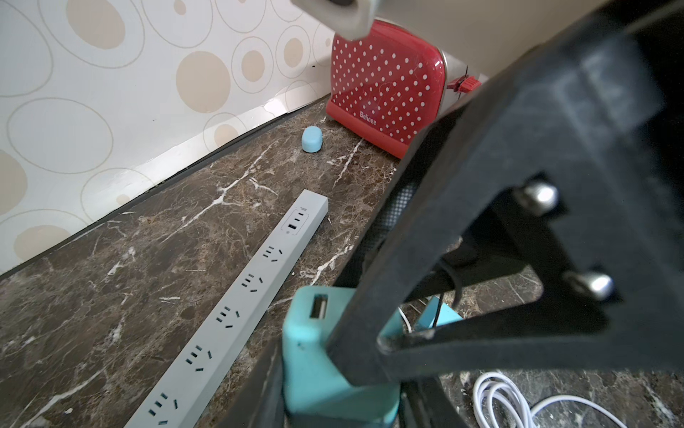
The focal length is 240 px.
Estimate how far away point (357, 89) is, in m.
0.46
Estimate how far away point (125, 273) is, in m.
0.33
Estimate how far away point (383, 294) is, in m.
0.06
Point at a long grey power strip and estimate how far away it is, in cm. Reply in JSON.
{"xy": [179, 397], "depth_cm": 22.1}
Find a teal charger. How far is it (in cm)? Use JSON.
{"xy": [321, 398], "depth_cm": 7.8}
